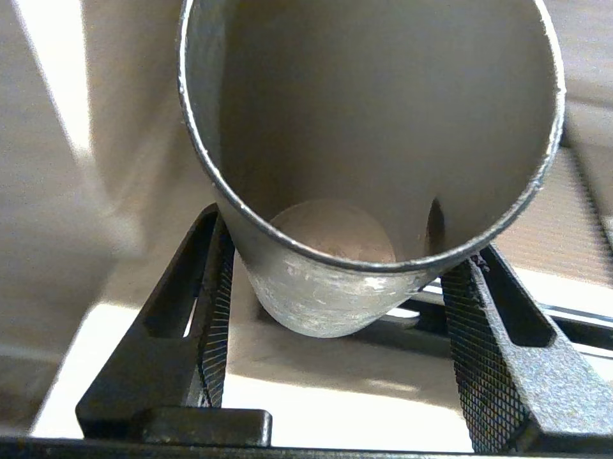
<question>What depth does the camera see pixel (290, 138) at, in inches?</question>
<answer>5.3 inches from the camera.</answer>
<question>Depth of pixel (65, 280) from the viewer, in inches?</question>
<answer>Roughly 12.3 inches from the viewpoint.</answer>
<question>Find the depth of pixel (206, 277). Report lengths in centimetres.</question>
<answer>Estimated at 9.3 centimetres.</answer>
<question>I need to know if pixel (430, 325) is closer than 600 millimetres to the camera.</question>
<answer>Yep.</answer>
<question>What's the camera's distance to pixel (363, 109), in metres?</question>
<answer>Pixel (363, 109) sits about 0.123 metres away.</answer>
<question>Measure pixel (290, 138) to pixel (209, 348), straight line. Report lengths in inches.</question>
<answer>Approximately 3.0 inches.</answer>
